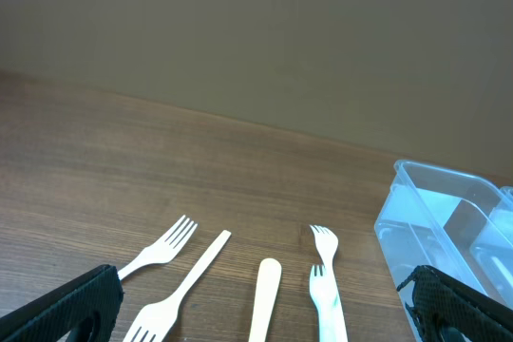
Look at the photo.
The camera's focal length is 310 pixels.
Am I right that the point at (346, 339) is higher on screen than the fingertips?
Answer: No.
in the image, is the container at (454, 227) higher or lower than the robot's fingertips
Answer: In the image, the container at (454, 227) appears higher than the robot's fingertips.
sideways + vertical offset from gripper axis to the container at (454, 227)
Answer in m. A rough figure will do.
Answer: To line the gripper up with the container at (454, 227) in its own frame, it should move 0.25 m right and 0.18 m down.
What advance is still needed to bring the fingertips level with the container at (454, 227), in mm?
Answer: It's 269 mm.
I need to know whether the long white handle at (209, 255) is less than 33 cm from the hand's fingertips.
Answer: Yes
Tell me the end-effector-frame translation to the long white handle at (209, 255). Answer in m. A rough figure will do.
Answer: It's 0.06 m left, 0.14 m down and 0.17 m forward.
